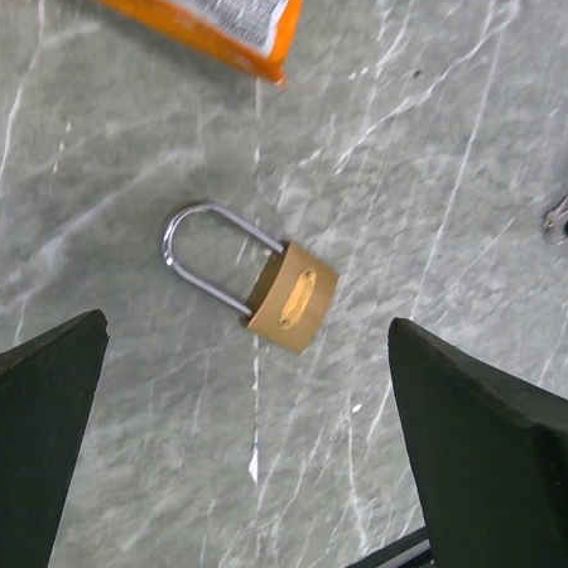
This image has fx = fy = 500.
the orange padlock real width - 1.8 in.
deeper object, the orange packet vs the orange padlock - The orange padlock.
depth of the silver shackle - 10.4 in.
